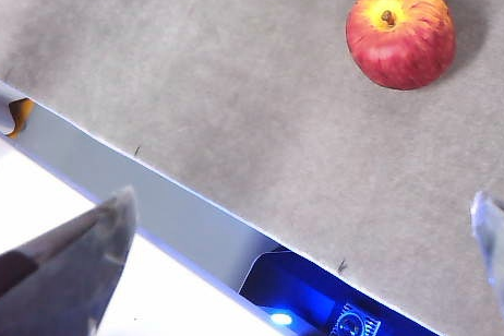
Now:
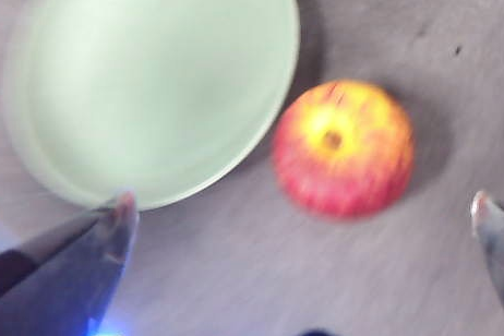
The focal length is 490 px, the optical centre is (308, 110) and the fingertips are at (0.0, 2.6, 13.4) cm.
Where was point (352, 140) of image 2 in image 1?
[403, 12]
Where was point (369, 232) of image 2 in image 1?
[431, 101]
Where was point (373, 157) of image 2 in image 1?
[419, 22]
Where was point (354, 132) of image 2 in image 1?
[403, 7]
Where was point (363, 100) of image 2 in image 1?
out of view
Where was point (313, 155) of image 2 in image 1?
[376, 30]
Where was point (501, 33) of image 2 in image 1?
out of view
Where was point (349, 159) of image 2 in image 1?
[402, 26]
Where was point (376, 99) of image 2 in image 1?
out of view
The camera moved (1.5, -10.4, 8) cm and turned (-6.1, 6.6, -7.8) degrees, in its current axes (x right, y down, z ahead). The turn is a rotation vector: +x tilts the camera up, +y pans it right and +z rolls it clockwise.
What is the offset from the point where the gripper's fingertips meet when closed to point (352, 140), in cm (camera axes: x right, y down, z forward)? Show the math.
In image 1: (403, 12)
Lens distortion: small
With the camera's turn undone = (403, 12) rotated by (6.1, -6.6, 7.8) degrees = (363, -31)
Disparity in y = -31 - 140 = -171 px
Pixels from centre = -31 - 110 = -141 px
Depth = (focal length * move down - pixels from centre * move ahead) / disparity = (490 * (-10.4) - (-141) * 8) / (-171) = (-5096 - (-1128)) / (-171) = -3968 / (-171) = 23.2 cm
Right of the camera = (x - centre x) * depth / focal length = (352 - 308) * 23.2 / 490 = 2.1 cm
Down from the camera = (y - centre y) * depth / focal length = (140 - 110) * 23.2 / 490 = 1.4 cm
Offset = (right, down, depth) - fingertips = (2.1, 1.4, 23.2) - (0.0, 2.6, 13.4) = (2.1, -1.2, 9.8) cm
Is that point where the fingertips would close? no
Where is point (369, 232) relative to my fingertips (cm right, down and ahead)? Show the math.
In image 1: (431, 101)
Lens distortion: small
With the camera's turn undone = (431, 101) rotated by (6.1, -6.6, 7.8) degrees = (377, 62)
Disparity in y = 62 - 232 = -170 px
Pixels from centre = 62 - 110 = -48 px
Depth = (focal length * move down - pixels from centre * move ahead) / disparity = (490 * (-10.4) - (-48) * 8) / (-170) = (-5096 - (-384)) / (-170) = -4712 / (-170) = 27.7 cm
Right of the camera = (x - centre x) * depth / focal length = (369 - 308) * 27.7 / 490 = 3.4 cm
Down from the camera = (y - centre y) * depth / focal length = (232 - 110) * 27.7 / 490 = 6.9 cm
Offset = (right, down, depth) - fingertips = (3.4, 6.9, 27.7) - (0.0, 2.6, 13.4) = (3.4, 4.3, 14.3) cm
Is that point where the fingertips would close? no
